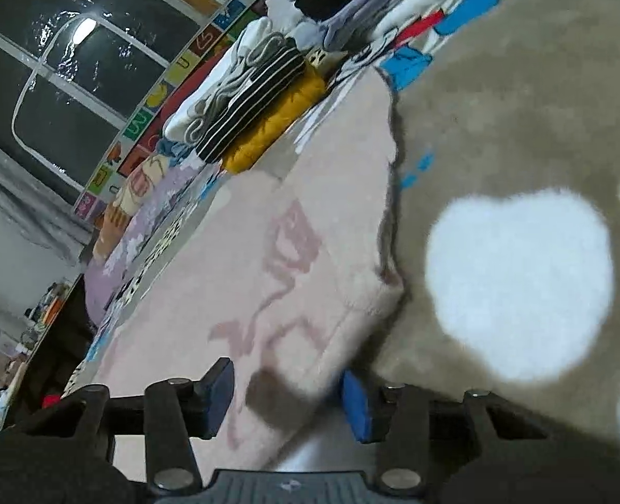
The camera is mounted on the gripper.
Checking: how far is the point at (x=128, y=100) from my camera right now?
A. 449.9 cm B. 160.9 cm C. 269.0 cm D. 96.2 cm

B.

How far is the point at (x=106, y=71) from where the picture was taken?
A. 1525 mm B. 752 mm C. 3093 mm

A.

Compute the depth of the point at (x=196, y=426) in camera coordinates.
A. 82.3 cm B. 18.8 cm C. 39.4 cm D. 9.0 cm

D.

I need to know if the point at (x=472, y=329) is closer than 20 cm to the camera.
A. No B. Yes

B.

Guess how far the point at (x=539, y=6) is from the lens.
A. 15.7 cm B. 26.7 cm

A.

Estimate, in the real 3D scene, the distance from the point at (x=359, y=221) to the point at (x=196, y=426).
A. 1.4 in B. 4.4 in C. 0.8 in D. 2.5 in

B.

